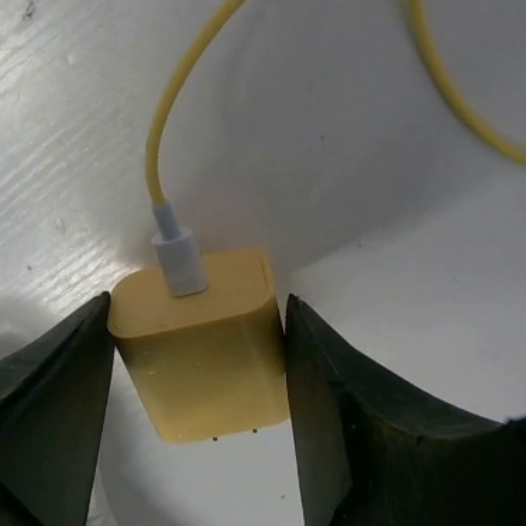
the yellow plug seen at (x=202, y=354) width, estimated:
4 centimeters
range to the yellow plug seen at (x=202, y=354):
14 centimeters
